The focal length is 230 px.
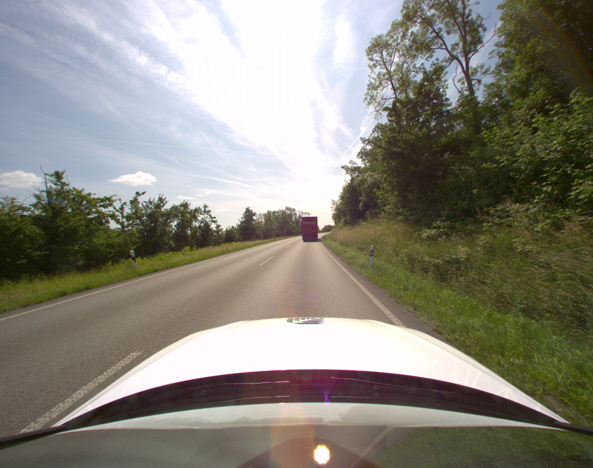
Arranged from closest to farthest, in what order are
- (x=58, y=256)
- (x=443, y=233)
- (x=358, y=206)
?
(x=443, y=233) → (x=58, y=256) → (x=358, y=206)

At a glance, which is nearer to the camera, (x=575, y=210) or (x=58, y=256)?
(x=575, y=210)

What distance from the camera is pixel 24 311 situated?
5.14m

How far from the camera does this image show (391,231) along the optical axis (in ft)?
44.9

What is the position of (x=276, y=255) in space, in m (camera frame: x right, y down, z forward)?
(-1.29, 1.42, 15.17)

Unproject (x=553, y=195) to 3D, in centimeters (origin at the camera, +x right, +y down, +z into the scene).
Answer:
(707, -103, 610)

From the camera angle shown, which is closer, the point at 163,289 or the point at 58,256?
the point at 163,289

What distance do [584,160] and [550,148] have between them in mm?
802

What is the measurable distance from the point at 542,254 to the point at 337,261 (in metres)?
7.63

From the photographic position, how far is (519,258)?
4915 millimetres

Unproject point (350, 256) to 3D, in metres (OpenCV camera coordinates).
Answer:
(3.20, 1.30, 13.37)

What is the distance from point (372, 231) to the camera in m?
18.3

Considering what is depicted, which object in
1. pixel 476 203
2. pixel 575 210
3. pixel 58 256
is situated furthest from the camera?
pixel 58 256

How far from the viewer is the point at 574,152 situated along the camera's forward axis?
19.7 feet

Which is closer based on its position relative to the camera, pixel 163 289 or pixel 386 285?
pixel 386 285

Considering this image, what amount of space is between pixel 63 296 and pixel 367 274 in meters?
8.85

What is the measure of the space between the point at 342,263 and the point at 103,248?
25.0 meters

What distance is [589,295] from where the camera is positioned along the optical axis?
139 inches

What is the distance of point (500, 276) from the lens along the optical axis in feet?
16.8

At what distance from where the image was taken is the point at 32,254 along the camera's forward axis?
15379 millimetres

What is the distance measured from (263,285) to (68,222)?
20308 millimetres

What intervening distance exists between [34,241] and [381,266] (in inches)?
881

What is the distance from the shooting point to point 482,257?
234 inches
